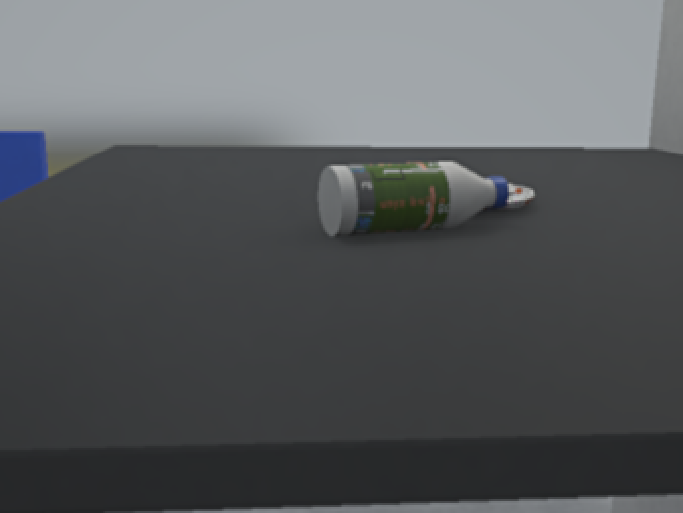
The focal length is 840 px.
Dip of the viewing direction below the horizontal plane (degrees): 13
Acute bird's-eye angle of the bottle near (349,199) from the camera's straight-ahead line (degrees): 69
